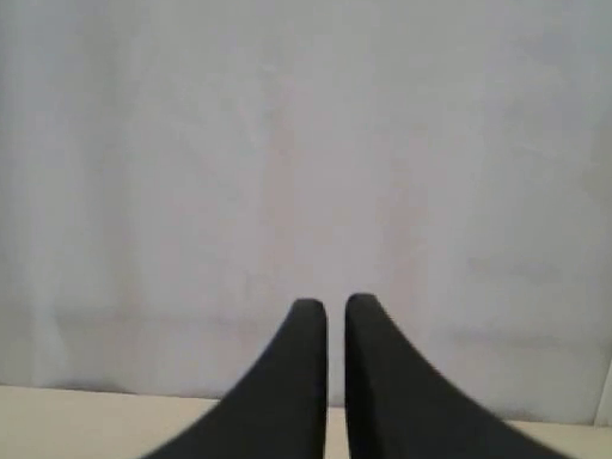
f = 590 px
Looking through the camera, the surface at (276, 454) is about 6.3 centimeters away.
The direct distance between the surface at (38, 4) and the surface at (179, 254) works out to 32.6 centimeters.
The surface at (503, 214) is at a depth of 68.7 centimeters.
